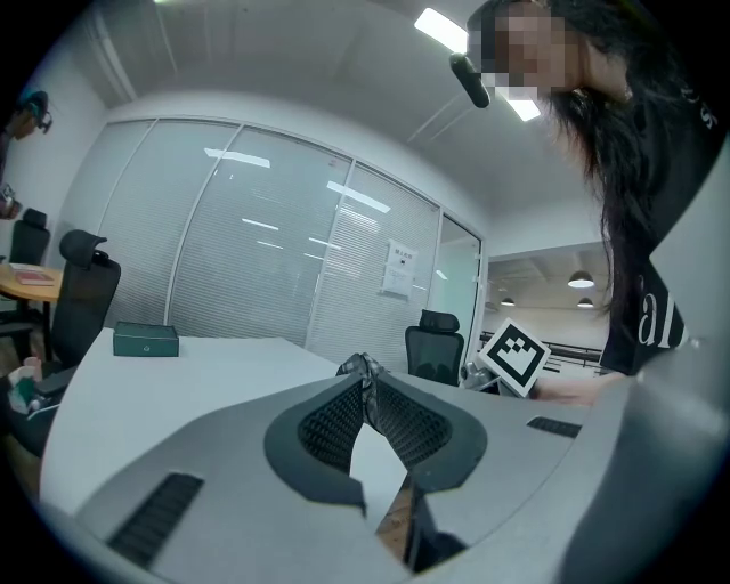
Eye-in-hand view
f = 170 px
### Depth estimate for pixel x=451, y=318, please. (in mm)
It's about 1244 mm away.

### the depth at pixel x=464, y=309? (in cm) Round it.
Roughly 195 cm.

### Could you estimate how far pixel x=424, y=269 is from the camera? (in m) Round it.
I'd estimate 1.62 m.

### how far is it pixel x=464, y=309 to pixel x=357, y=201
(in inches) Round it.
68 in

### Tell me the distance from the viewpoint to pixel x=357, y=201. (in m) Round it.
It's 1.35 m away.

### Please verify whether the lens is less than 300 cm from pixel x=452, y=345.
Yes.

